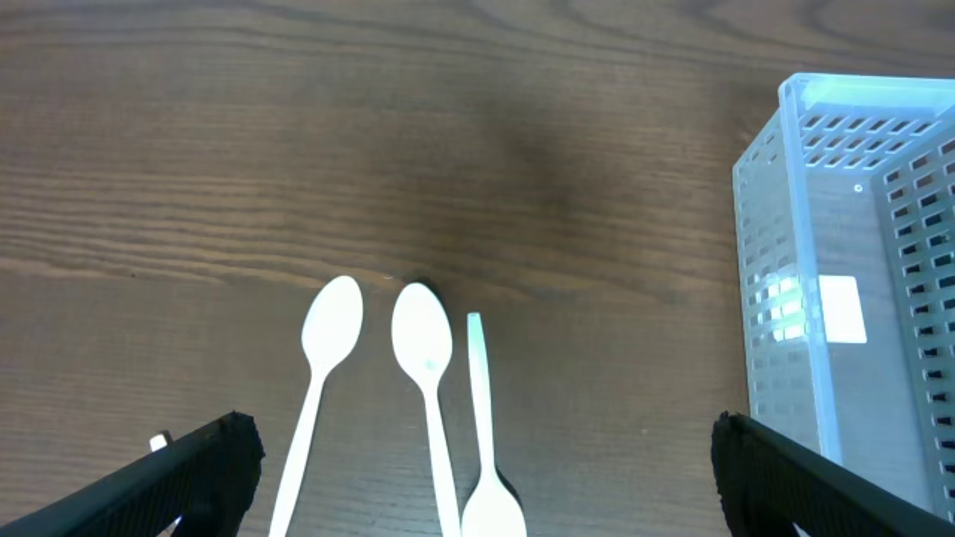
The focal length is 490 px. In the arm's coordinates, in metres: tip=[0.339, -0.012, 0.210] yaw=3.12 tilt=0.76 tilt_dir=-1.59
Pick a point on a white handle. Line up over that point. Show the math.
White handle: pixel (445, 492)
Where the gripper would land: (477, 428)
Gap right in the picture: about -0.018 m
Gap up in the picture: about -0.037 m
Picture right, in the arm's axes = (cos(yaw), sin(yaw)) = (cos(3.12), sin(3.12)) = (-1.000, 0.022)
Picture up, in the arm's axes = (-sin(yaw), cos(yaw)) = (-0.022, -1.000)
Move = gap right * picture right + gap up * picture up = -0.018 * (-1.000, 0.022) + (-0.037) * (-0.022, -1.000) = (0.019, 0.037) m
Goal = tip + move = (0.339, -0.012) + (0.019, 0.037) = (0.358, 0.025) m
Distance to move = sqrt(0.019^2 + 0.037^2) = 0.042 m
Lined up to begin with (within 0.02 m)? 0.042 >= 0.02, so no
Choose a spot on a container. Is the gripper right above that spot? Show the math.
Container: pixel (843, 170)
Where the gripper would land: (477, 428)
Gap right in the picture: about 0.261 m
Gap up in the picture: about 0.180 m
Picture right, in the arm's axes = (cos(yaw), sin(yaw)) = (cos(3.12), sin(3.12)) = (-1.000, 0.022)
Picture up, in the arm's axes = (-sin(yaw), cos(yaw)) = (-0.022, -1.000)
Move = gap right * picture right + gap up * picture up = 0.261 * (-1.000, 0.022) + 0.180 * (-0.022, -1.000) = (-0.265, -0.174) m
Goal = tip + move = (0.339, -0.012) + (-0.265, -0.174) = (0.074, -0.186) m
Distance to move = sqrt((-0.265)^2 + (-0.174)^2) = 0.317 m
Lined up (within 0.02 m)? 0.317 >= 0.02, so no
